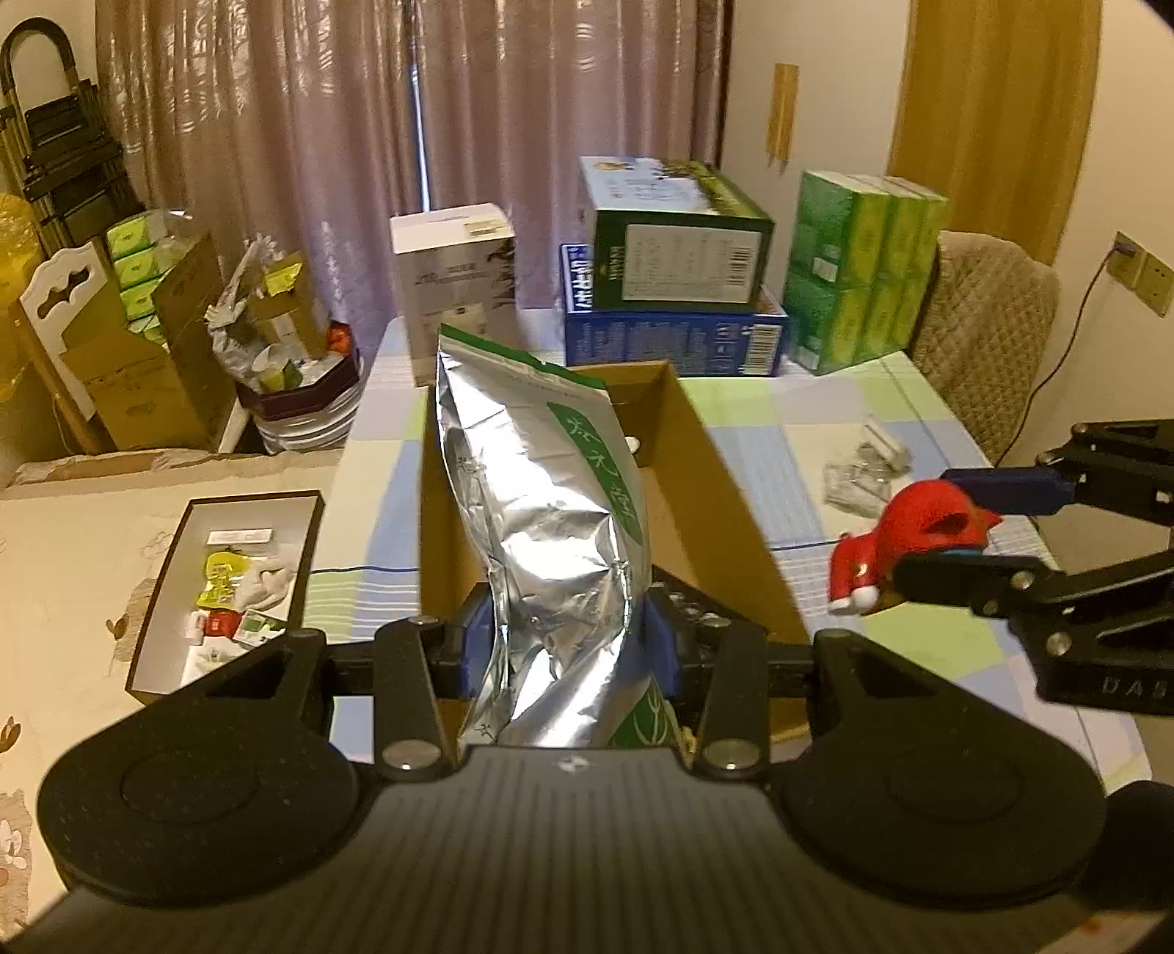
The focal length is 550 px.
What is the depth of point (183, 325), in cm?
91.2
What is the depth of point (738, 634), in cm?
9.6
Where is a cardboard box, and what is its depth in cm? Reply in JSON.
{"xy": [674, 236], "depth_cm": 55.1}
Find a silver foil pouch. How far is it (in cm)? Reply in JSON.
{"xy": [544, 478], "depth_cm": 15.4}
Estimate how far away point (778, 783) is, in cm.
5.4
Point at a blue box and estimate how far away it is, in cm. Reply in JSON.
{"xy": [703, 343], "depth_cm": 64.6}
